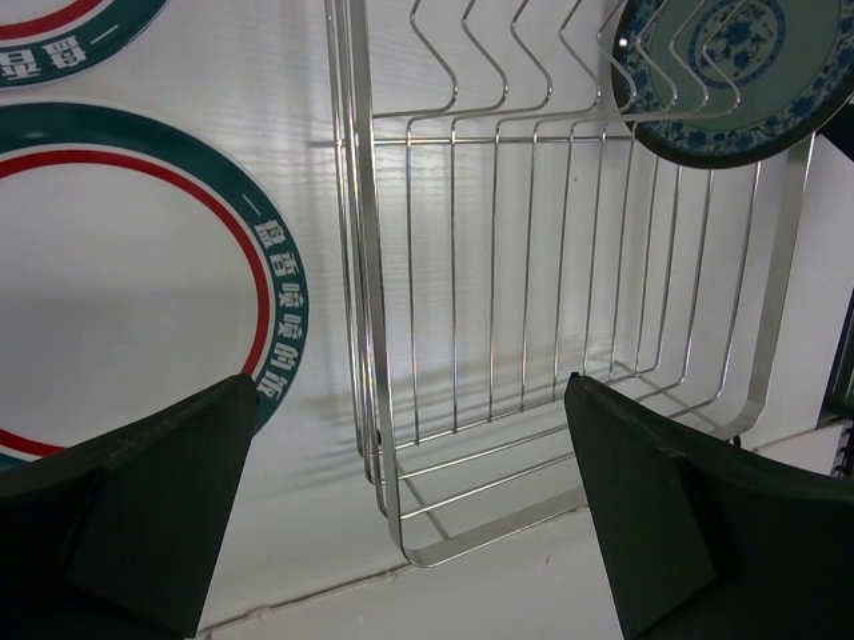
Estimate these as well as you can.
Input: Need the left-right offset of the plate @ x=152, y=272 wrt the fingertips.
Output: 5.4 in to the left
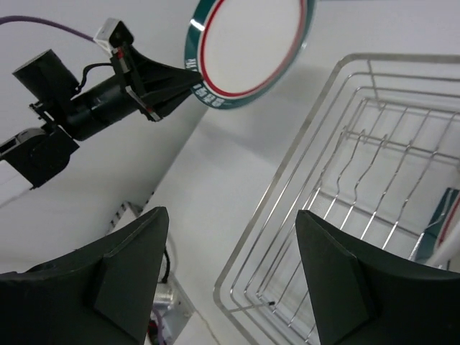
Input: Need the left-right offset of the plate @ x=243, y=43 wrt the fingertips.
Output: 0.6 in to the right
